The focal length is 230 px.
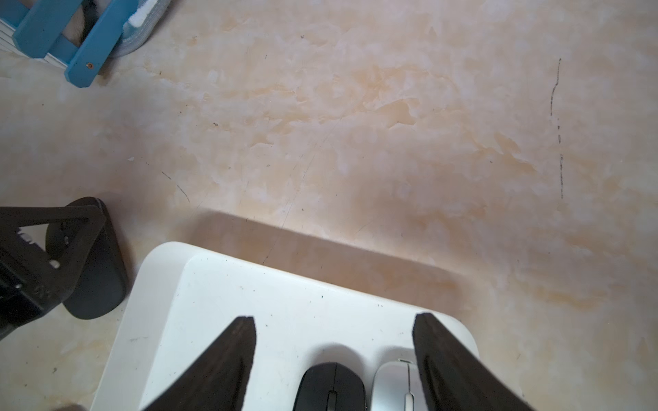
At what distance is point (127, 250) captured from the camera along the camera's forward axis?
23.6 cm

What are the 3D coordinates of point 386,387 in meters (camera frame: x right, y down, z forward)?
(0.044, 0.135, 0.180)

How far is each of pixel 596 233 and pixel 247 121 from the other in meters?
0.361

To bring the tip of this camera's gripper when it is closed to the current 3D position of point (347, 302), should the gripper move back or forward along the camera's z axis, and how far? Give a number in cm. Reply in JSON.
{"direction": "forward", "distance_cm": 11.7}

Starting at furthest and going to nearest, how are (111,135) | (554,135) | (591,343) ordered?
1. (111,135)
2. (554,135)
3. (591,343)

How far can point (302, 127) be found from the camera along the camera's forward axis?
253 millimetres

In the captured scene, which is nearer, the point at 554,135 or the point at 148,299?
the point at 148,299

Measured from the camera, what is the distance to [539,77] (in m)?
0.248

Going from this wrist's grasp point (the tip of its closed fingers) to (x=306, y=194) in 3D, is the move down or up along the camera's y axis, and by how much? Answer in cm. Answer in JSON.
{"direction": "up", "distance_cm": 5.9}

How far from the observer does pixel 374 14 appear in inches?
10.90

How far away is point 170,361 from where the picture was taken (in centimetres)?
21.0

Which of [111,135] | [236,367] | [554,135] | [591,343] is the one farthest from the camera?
[111,135]

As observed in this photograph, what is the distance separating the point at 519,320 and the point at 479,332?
0.037 metres

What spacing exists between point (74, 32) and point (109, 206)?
175 millimetres

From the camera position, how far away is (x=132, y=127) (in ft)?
0.871

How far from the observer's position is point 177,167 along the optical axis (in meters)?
0.252

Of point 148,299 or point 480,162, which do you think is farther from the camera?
point 480,162

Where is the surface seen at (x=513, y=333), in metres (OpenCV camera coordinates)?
(0.161, 0.106, 0.201)

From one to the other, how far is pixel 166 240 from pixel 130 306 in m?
0.068

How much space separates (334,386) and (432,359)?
133mm

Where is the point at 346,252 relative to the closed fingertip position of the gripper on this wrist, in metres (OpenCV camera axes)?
(0.016, -0.006, 0.128)

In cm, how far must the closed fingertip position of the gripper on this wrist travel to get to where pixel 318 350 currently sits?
13.1

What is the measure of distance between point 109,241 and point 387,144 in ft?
0.953

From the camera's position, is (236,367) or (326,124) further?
(326,124)

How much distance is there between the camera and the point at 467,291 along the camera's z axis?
0.689 feet

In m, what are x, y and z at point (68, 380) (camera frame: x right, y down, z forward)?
(-0.242, 0.153, 0.213)

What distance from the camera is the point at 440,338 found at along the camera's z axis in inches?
3.02
